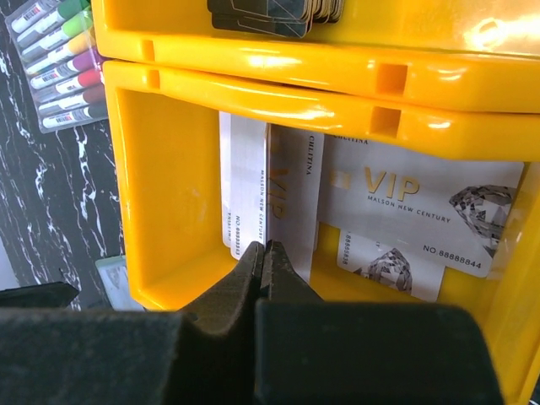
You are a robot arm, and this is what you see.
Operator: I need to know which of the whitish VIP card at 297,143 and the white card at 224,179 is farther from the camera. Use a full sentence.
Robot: When the whitish VIP card at 297,143 and the white card at 224,179 are compared by camera distance, the farther is the white card.
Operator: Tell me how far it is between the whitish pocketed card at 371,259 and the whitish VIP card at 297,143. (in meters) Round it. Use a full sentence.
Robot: The Euclidean distance from the whitish pocketed card at 371,259 to the whitish VIP card at 297,143 measures 0.07 m.
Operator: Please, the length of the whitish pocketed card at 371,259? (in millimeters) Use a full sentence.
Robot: The longest side of the whitish pocketed card at 371,259 is approximately 52 mm.
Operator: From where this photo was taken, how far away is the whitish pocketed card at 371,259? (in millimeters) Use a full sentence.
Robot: The whitish pocketed card at 371,259 lies at roughly 189 mm from the camera.
